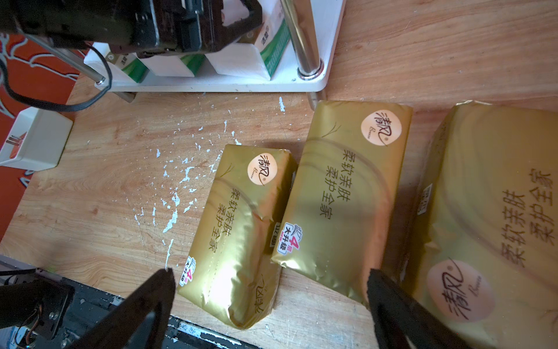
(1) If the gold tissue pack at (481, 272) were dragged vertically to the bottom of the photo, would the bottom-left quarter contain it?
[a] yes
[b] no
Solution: b
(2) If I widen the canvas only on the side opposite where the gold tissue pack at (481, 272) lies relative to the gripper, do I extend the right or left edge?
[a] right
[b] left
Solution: b
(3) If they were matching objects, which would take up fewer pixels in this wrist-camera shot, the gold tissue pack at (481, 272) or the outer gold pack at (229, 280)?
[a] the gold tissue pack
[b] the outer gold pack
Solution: b
